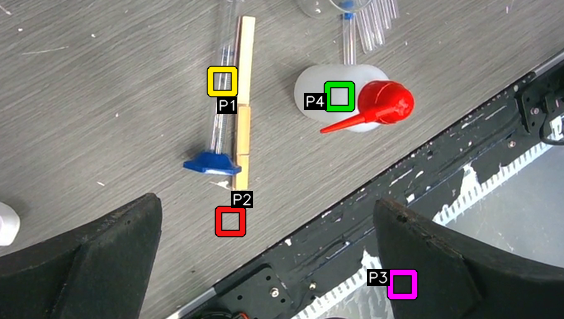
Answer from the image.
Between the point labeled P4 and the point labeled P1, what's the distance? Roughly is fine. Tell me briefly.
Somewhere around 12 cm.
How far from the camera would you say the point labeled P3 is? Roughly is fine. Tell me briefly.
12 cm, roughly.
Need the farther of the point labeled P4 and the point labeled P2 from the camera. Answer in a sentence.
I'd go with the point labeled P2.
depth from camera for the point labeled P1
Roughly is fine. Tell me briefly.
Close to 35 cm.
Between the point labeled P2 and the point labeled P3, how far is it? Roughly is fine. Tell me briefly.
Looks like 30 cm.
